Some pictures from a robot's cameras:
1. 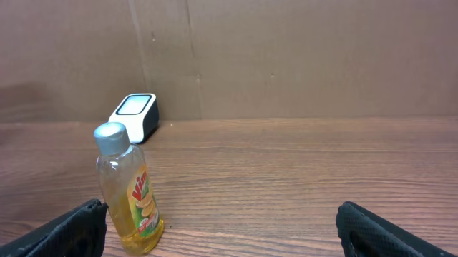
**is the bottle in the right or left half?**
Left

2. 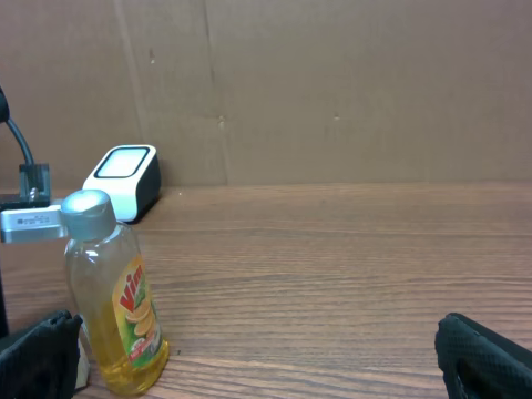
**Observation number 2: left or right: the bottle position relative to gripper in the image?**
Left

